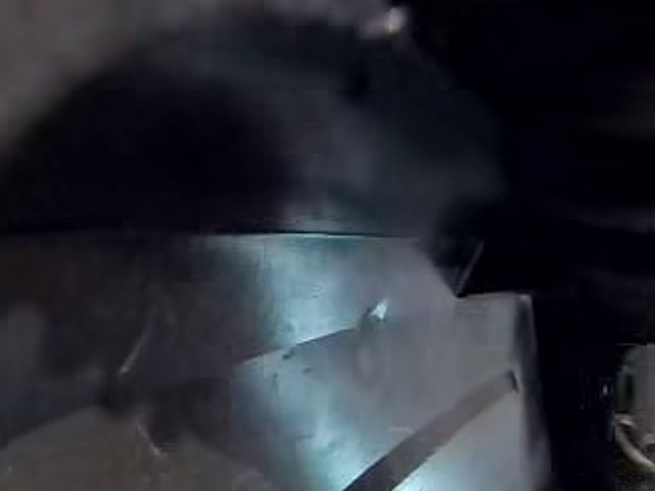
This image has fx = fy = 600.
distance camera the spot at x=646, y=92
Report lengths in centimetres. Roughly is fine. Depth: 6 centimetres.
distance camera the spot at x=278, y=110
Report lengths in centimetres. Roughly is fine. Depth: 8 centimetres.
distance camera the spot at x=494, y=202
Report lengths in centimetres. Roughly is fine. Depth: 10 centimetres.
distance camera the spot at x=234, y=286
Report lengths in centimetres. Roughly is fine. Depth: 8 centimetres.
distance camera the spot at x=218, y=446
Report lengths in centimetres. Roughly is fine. Depth: 8 centimetres.
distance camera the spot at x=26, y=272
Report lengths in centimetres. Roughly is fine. Depth: 6 centimetres.
